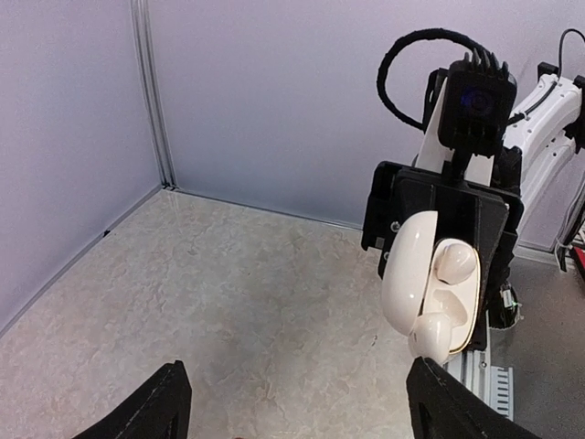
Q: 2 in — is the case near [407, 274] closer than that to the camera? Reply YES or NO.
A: NO
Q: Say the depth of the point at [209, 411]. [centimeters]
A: The point at [209, 411] sits about 35.8 cm away.
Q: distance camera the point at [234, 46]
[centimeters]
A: Approximately 60.3 cm.
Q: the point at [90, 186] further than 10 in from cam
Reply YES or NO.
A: YES
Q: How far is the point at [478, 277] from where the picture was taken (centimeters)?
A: 11.2 cm or so.
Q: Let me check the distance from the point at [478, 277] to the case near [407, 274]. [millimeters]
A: They're about 36 mm apart.
